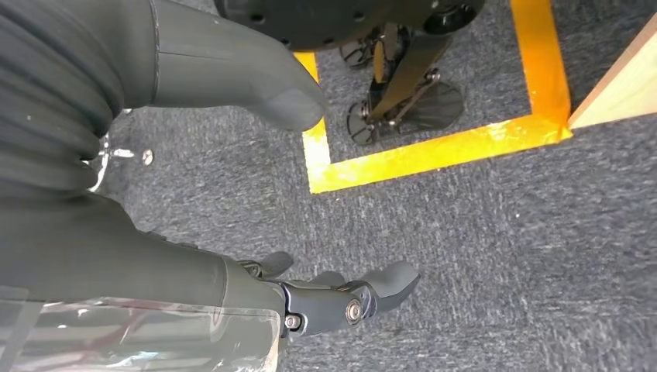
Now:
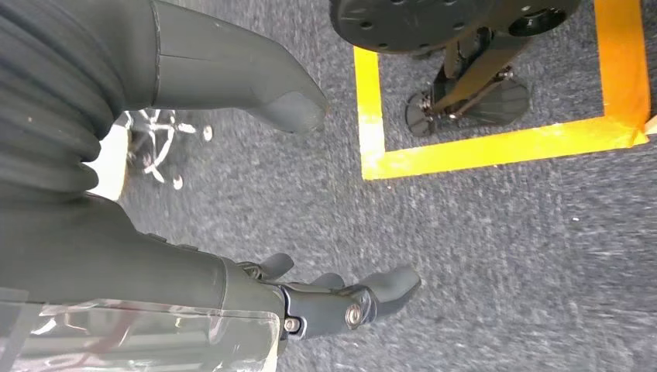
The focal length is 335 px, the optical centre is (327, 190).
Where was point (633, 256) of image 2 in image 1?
[571, 246]
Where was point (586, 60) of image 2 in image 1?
[510, 63]
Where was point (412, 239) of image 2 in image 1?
[364, 250]
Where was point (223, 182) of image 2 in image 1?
[167, 208]
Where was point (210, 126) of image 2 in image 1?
[150, 150]
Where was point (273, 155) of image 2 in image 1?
[217, 175]
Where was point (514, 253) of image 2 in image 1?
[464, 255]
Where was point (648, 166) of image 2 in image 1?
[575, 159]
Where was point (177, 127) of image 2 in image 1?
[112, 153]
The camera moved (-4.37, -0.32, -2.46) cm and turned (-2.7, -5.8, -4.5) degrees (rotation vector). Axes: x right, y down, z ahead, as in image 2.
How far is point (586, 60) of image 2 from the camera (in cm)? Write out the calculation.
Same point in image 1: (510, 63)
Lens distortion: small
With the camera's turn undone = (510, 63) rotated by (2.7, 5.8, 4.5) degrees = (572, 53)
Disparity in x = 572 - 586 = -14 px
Pixels from centre = 572 - 327 = 245 px
Depth = (focal length · move right - pixels from centre · move ahead) / disparity = (335 · (-4.37) - 245 · (-2.46)) / (-14) = (-1463.95 - (-602.7)) / (-14) = -861.25 / (-14) = 61.5 cm
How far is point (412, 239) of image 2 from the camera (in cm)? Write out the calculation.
Same point in image 1: (364, 250)
Lens distortion: small
With the camera's turn undone = (364, 250) rotated by (2.7, 5.8, 4.5) degrees = (394, 239)
Disparity in x = 394 - 412 = -18 px
Pixels from centre = 394 - 327 = 67 px
Depth = (focal length · move right - pixels from centre · move ahead) / disparity = (335 · (-4.37) - 67 · (-2.46)) / (-18) = (-1463.95 - (-164.82)) / (-18) = -1299.13 / (-18) = 72.2 cm
